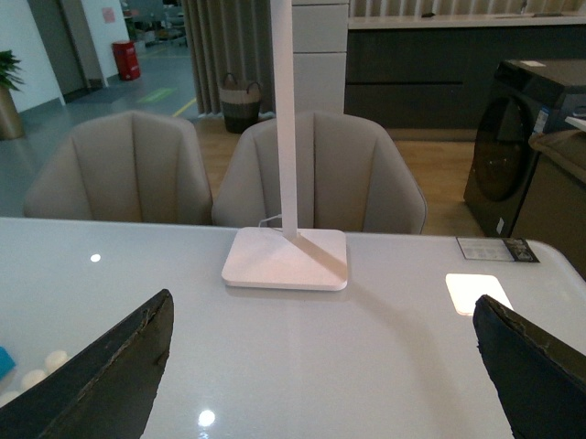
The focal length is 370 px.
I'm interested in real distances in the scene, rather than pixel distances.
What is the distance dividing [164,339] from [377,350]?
49.1 cm

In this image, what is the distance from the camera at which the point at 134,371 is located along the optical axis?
0.078 meters

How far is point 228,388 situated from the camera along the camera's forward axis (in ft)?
1.594

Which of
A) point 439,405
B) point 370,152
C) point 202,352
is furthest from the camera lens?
point 370,152

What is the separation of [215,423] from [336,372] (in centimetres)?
17.1

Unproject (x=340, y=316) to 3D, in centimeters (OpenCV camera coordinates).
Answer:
(7.5, 15.0, 58.7)

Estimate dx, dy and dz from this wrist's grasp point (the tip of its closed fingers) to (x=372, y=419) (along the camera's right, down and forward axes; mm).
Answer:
(90, 219, 347)

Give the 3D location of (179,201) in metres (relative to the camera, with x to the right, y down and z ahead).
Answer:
(-0.302, -0.059, 0.970)

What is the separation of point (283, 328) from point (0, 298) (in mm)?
497

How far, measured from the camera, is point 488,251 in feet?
2.352

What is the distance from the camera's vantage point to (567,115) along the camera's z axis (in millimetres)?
1475

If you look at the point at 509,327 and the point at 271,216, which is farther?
the point at 271,216

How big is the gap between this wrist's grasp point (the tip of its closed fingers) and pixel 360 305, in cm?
53.0

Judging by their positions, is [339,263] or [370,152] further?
[370,152]

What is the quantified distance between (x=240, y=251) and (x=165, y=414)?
0.318 m

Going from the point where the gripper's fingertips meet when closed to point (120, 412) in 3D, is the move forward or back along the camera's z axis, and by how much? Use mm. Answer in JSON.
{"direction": "back", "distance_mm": 26}

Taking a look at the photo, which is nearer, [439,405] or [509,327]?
[509,327]

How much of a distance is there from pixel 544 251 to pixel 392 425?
50.4 centimetres

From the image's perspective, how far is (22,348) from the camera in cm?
52.7

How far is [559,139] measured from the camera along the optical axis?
4.727 feet

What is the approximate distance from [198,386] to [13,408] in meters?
0.475

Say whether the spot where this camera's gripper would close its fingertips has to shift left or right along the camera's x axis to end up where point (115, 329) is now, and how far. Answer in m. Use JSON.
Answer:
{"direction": "left", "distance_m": 0.047}

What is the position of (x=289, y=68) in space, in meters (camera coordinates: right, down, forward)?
(-0.005, -0.243, 0.565)

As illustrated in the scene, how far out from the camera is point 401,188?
0.855 m

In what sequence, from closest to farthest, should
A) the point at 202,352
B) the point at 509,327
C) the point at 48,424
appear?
the point at 48,424, the point at 509,327, the point at 202,352

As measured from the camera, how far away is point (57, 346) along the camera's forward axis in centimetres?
53.1

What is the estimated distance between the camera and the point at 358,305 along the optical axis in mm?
607
